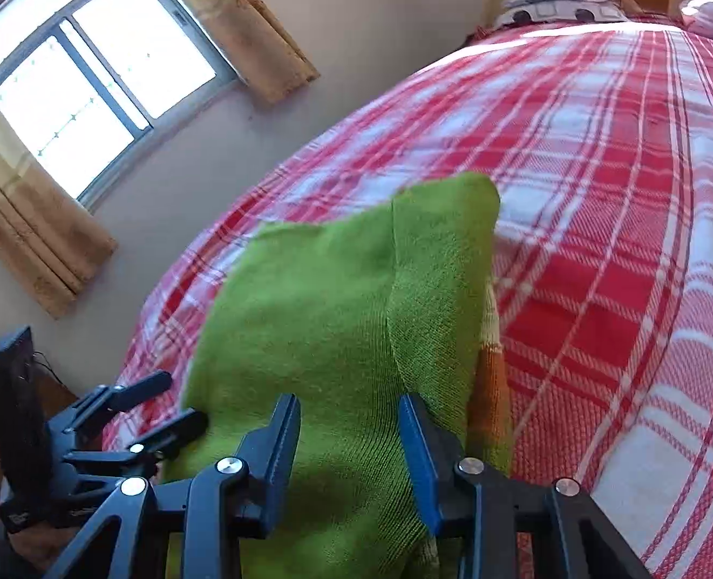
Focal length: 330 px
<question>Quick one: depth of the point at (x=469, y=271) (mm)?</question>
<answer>133 millimetres</answer>
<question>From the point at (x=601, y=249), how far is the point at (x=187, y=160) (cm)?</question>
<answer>147 centimetres</answer>
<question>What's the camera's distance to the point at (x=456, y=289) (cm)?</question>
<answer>13 centimetres</answer>
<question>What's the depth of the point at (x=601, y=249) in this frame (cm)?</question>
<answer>16 centimetres</answer>
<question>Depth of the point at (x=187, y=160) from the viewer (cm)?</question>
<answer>122 centimetres</answer>
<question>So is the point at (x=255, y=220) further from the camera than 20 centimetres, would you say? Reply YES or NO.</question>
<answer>YES</answer>
